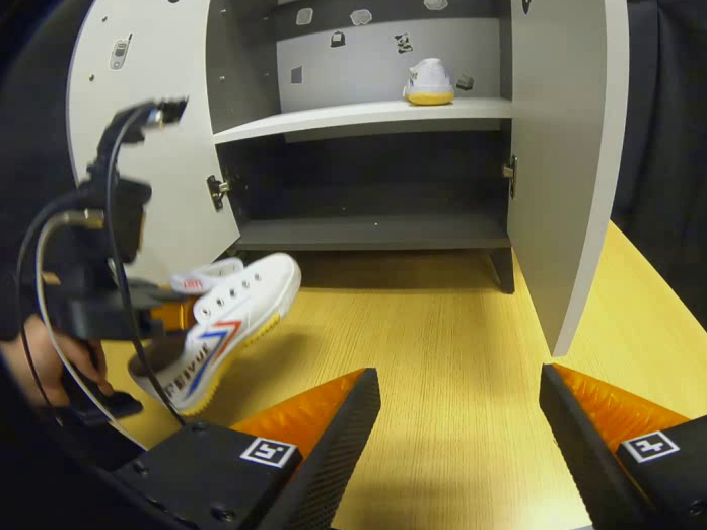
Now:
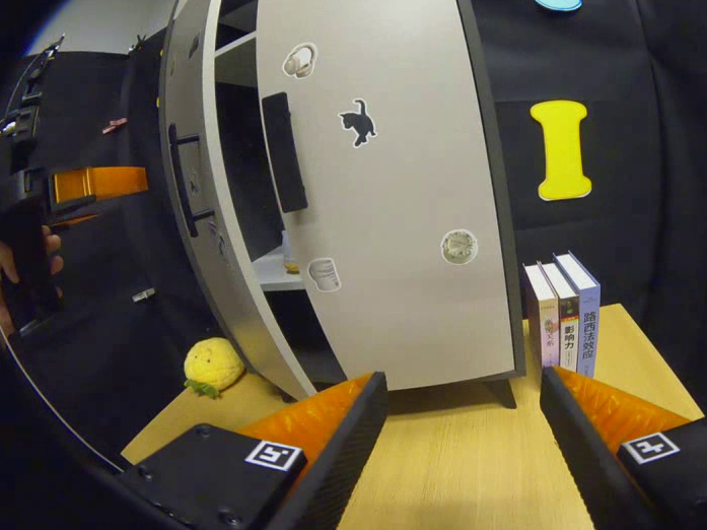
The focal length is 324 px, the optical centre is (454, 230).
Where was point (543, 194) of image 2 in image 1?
hidden
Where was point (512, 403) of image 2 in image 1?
[510, 287]
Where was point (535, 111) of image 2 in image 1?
hidden
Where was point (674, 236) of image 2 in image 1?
[657, 166]
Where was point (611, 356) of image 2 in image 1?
[600, 257]
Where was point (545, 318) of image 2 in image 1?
hidden
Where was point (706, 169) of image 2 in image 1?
[696, 108]
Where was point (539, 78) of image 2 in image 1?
hidden
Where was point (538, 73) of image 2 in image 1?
out of view
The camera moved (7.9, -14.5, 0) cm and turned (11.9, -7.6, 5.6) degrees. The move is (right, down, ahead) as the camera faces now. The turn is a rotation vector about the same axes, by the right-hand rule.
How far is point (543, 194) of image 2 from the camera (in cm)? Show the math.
Same point in image 1: hidden, so can't triangulate
Depth ~ 80.7 cm
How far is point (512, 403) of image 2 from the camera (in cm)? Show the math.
Same point in image 1: (510, 287)
Lens distortion: too large to triangulate
Depth ~ 50.4 cm
